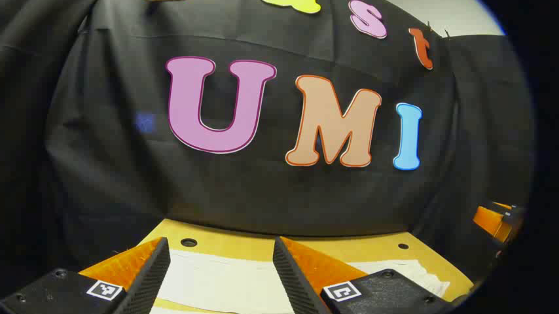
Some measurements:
| sensor-to-table seen at column 225, row 246 distance (cm) | 53 |
| farther of the black cloth back wall seen at column 114, row 158 and pixel column 371, row 243 | pixel column 371, row 243 |
| camera-to-pixel column 186, row 233 distance (cm) | 56 |
